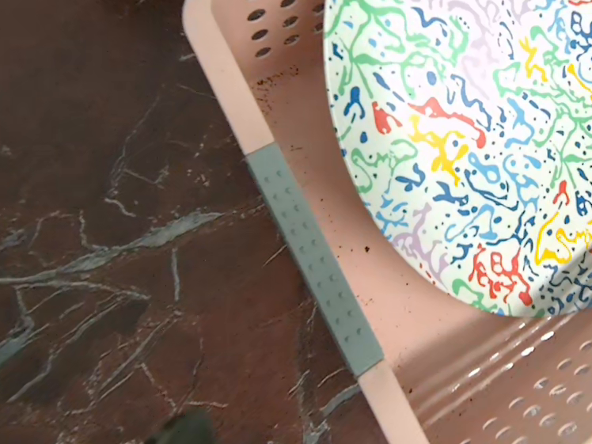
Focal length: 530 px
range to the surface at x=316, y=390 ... 0.267m
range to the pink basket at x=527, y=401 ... 0.230m
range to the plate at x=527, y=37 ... 0.232m
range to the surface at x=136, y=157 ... 0.283m
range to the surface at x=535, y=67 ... 0.237m
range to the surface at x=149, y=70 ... 0.289m
